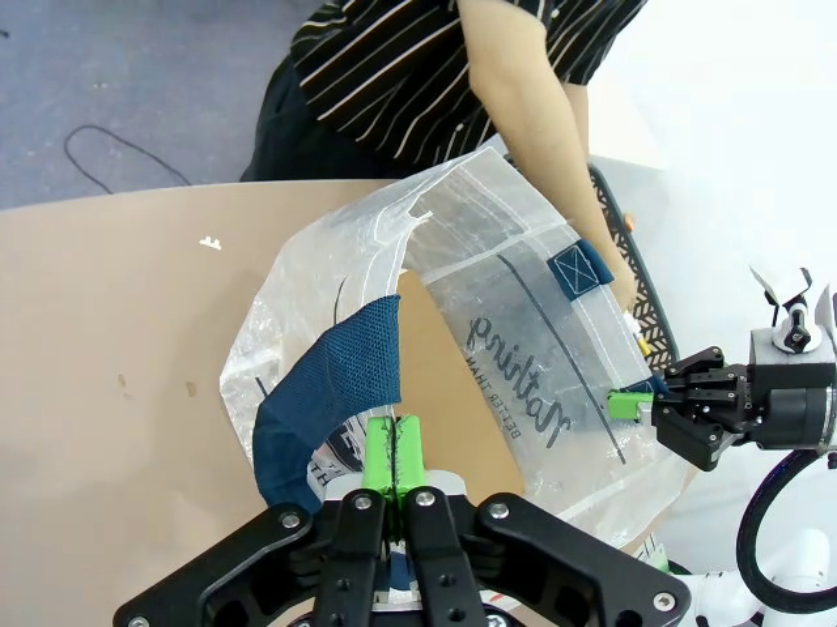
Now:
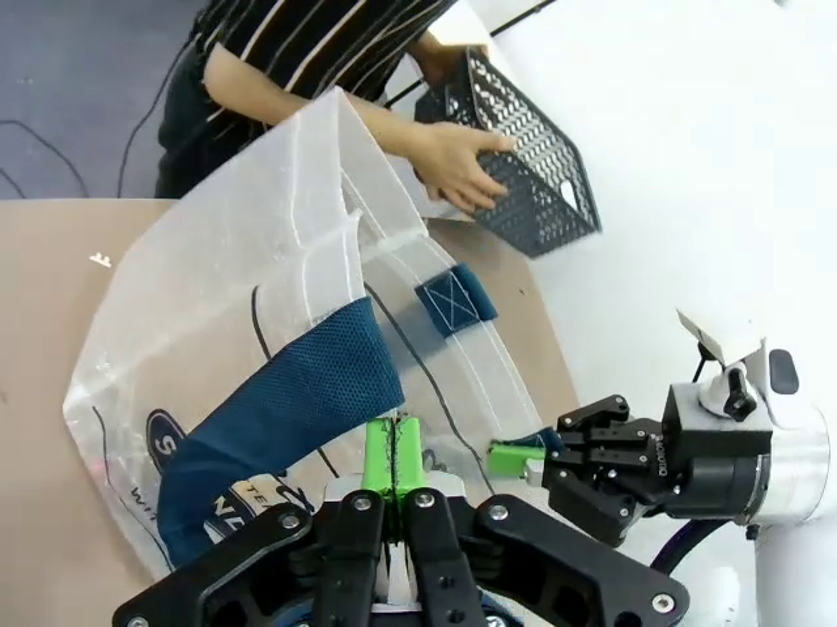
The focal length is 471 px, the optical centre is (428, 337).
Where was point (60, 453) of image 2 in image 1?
[185, 424]
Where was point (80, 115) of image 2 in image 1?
[160, 112]
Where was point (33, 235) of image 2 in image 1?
[143, 225]
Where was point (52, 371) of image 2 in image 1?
[174, 349]
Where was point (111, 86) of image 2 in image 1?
[188, 82]
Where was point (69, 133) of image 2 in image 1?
[152, 130]
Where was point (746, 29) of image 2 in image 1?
out of view
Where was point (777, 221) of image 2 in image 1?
out of view
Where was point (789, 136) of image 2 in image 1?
out of view
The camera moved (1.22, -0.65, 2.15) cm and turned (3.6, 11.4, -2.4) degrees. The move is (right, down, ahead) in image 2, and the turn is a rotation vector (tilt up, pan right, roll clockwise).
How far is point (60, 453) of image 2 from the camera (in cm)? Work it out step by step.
Match in image 1: (185, 424)
Lens distortion: too large to triangulate
Estimated depth ~ 27.4 cm
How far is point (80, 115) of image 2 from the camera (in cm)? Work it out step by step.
Match in image 1: (160, 112)
Lens distortion: too large to triangulate
Estimated depth ~ 115.8 cm
